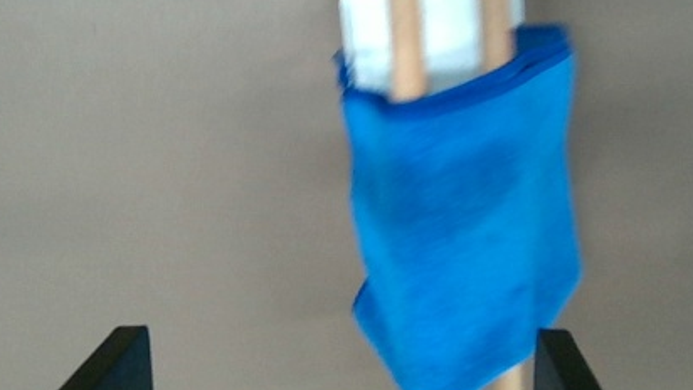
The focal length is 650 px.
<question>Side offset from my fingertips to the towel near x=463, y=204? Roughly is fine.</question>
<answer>Right by 5 centimeters</answer>
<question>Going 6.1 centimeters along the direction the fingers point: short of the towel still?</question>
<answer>Yes</answer>
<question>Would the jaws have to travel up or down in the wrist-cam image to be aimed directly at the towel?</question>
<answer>Up</answer>
